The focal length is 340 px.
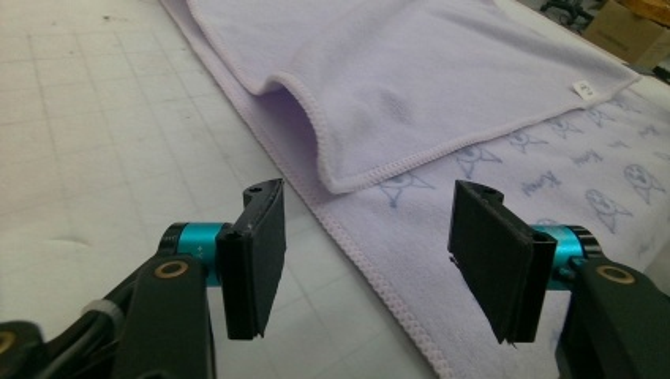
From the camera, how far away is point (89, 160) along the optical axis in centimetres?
13.6

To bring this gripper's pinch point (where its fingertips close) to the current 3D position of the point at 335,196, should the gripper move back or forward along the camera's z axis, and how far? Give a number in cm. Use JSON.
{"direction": "forward", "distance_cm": 3.9}

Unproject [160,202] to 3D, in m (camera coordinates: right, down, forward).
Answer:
(-0.067, 0.005, 0.130)

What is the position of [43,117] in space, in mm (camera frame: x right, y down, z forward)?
(-124, -31, 145)

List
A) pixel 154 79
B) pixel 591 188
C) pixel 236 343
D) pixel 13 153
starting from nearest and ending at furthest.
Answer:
pixel 236 343, pixel 13 153, pixel 154 79, pixel 591 188

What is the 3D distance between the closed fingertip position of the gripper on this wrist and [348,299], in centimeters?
3.3

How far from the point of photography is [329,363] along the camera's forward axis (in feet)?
0.350

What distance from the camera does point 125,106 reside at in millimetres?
160

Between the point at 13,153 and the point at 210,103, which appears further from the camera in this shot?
the point at 210,103

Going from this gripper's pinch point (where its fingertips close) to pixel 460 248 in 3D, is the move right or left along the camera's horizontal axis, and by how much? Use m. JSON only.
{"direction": "right", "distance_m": 0.026}

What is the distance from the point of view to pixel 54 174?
128 millimetres

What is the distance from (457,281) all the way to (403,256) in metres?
0.023

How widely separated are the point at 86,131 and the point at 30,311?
0.258ft

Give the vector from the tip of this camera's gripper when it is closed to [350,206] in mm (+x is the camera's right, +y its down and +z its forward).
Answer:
(-3, 0, 36)

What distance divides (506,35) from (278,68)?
0.895 feet

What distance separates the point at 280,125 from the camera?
17.6cm

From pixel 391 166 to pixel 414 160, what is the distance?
0.054 ft

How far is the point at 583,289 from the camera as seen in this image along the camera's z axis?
63 millimetres

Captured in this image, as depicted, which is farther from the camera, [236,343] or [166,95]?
[166,95]

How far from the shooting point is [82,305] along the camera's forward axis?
0.101 meters

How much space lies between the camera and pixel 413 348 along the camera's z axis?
0.116m

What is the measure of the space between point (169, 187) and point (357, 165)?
8.5 cm

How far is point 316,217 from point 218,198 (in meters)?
0.040

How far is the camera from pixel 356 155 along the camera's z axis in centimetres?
17.4

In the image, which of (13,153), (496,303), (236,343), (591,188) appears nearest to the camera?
(496,303)

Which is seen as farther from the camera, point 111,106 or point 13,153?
point 111,106

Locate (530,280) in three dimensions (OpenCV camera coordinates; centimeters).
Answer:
(4.0, 1.9, 7.0)
